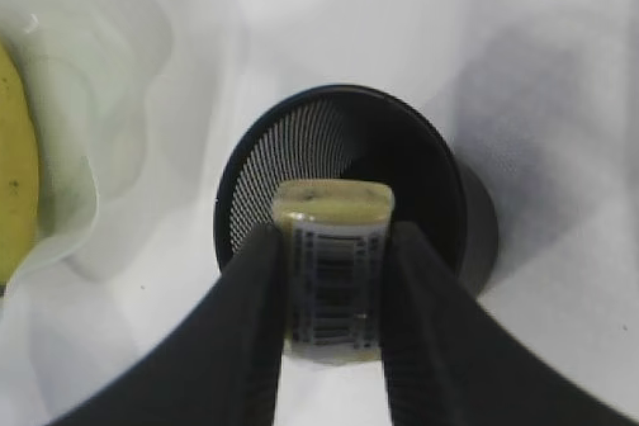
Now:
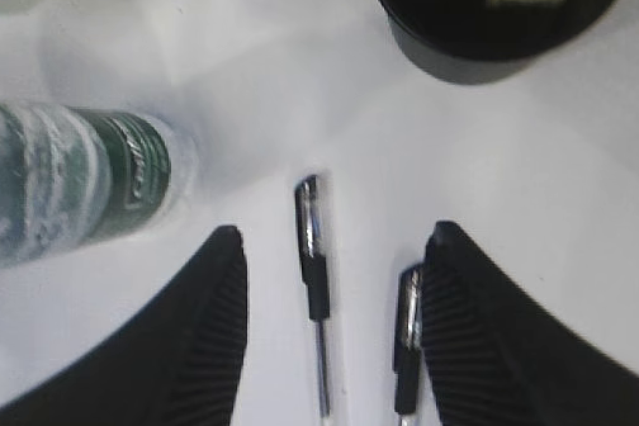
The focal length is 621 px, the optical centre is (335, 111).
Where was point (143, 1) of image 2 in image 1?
[109, 282]
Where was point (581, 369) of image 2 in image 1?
on the gripper
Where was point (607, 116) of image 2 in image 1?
[579, 336]
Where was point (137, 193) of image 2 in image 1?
out of view
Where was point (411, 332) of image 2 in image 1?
out of view
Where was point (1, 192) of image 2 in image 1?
out of view
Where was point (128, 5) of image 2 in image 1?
[97, 288]
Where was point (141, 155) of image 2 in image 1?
out of view
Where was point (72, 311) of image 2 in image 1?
out of view
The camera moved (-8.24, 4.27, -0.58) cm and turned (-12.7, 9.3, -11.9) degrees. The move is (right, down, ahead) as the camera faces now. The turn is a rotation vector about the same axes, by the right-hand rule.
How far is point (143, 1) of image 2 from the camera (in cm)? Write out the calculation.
Same point in image 1: (109, 282)
Lens distortion: small
Corrected for the turn = (109, 282) rotated by (12.7, -9.3, 11.9) degrees = (-23, 86)
Shift in x = -23 - 143 = -166 px
Pixels from centre = -23 - 335 = -358 px
Depth = (focal length * move right - pixels from centre * move ahead) / shift = (621 * (-8.24) - (-358) * (-0.58)) / (-166) = (-5117.04 - 207.64) / (-166) = -5324.68 / (-166) = 32.1 cm
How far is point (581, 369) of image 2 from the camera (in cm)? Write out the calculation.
Same point in image 1: it moves with the camera, so can't triangulate
Estimated depth ≈ 7.1 cm
